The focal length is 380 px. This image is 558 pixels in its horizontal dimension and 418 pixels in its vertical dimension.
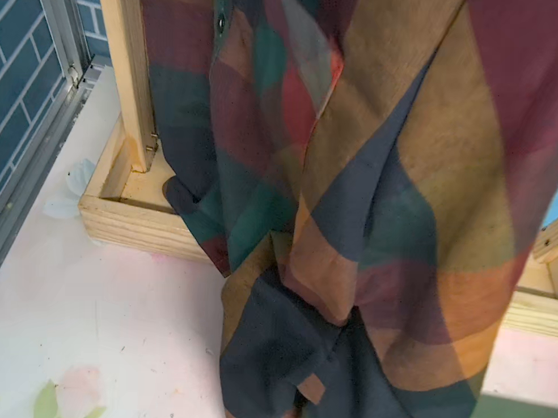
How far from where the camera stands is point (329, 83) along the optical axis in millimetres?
168

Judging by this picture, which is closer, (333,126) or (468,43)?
(468,43)

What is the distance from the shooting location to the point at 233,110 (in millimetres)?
289

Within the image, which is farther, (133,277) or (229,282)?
(133,277)

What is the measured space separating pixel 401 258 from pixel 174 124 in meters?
0.27

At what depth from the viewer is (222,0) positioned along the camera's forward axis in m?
0.28

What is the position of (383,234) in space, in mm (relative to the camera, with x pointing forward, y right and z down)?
(189, 51, 13)

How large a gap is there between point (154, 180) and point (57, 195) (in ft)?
0.35

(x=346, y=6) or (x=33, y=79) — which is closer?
(x=346, y=6)

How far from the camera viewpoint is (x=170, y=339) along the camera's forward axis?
0.35m

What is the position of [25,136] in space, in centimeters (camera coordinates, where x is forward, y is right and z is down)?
(51.4, -33.5, -8.6)

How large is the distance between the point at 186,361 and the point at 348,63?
0.29m

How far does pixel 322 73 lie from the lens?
0.17 meters

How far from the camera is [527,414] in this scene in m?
0.38

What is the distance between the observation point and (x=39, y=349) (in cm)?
32.9

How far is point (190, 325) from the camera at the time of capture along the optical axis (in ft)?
1.20

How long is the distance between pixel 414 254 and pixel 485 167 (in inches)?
2.24

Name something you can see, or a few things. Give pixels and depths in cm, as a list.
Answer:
- dark plaid cloth shirt [387, 166]: 16.6 cm
